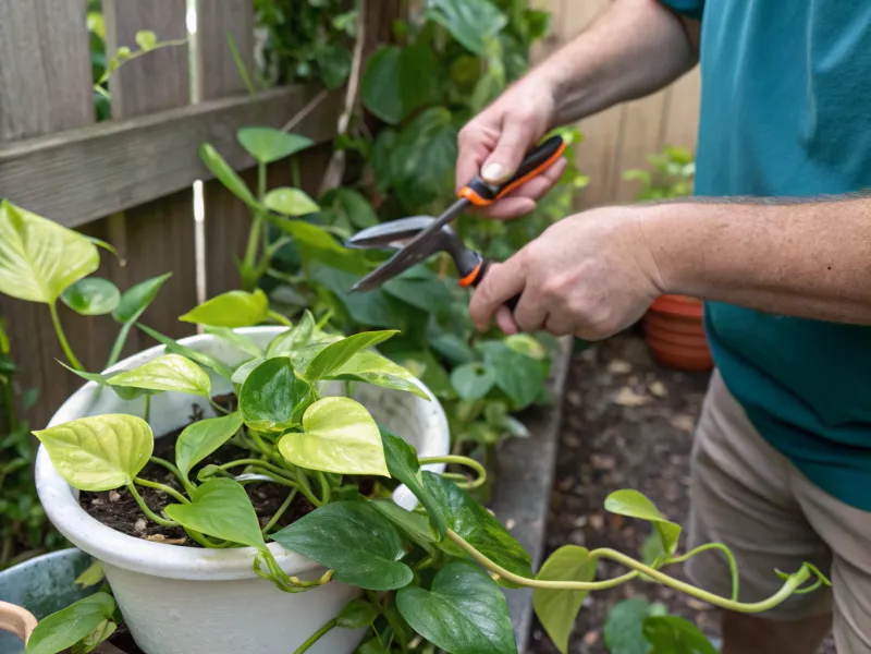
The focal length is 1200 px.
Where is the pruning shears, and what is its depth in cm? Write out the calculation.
Pixel: (440, 229)
Edge pixels: (351, 288), (564, 150)
Size in pixels = sqrt((564 - 351)^2 + (288 - 150)^2) = 254 px
Actual size ≈ 19.0 cm
Distance from the camera = focal length * actual size / size in pixels = 1200 * 19.0 / 254 = 89.8 cm
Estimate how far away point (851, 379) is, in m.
0.82
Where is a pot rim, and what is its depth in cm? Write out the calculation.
Pixel: (162, 552)
Edge pixels: (45, 509), (443, 467)
Size in pixels = sqrt((443 - 45)^2 + (509 - 467)^2) = 400 px
Actual size ≈ 21.1 cm
Distance from the camera = focal length * actual size / size in pixels = 1200 * 21.1 / 400 = 63.3 cm
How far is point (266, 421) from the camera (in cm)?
63.9
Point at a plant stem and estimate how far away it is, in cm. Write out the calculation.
Pixel: (638, 568)
Edge pixels: (445, 532), (788, 594)
Size in pixels = sqrt((788 - 445)^2 + (594 - 532)^2) = 349 px
Actual size ≈ 21.0 cm
Distance from the camera = focal length * actual size / size in pixels = 1200 * 21.0 / 349 = 72.2 cm
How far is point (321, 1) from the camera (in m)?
1.25
